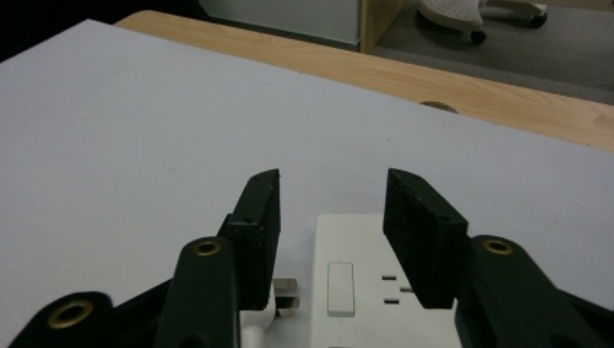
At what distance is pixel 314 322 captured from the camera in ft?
0.53

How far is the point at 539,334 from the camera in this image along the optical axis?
0.05 meters

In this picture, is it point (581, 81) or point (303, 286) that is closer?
point (303, 286)

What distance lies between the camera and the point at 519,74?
134.7 centimetres

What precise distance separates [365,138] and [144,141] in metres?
0.21

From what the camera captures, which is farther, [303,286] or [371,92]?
[371,92]

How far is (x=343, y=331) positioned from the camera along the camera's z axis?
0.16 metres

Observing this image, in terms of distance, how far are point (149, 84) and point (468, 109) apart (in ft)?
1.16

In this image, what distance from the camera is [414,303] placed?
163 millimetres

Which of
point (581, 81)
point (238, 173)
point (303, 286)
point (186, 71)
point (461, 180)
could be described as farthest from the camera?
point (581, 81)

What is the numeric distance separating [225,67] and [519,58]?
1.55 meters

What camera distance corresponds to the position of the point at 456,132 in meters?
0.28

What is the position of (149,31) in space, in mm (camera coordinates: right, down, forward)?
(-252, -230, 504)

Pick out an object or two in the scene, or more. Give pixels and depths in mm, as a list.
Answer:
- rocker switch [341, 287]: 170 mm
- white power strip [362, 289]: 170 mm
- plug [284, 296]: 179 mm

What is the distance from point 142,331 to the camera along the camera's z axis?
6.1cm

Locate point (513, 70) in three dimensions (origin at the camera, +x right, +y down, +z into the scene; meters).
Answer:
(0.907, -0.453, 1.370)

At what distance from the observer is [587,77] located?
1298mm

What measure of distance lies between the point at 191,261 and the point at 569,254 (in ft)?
0.77
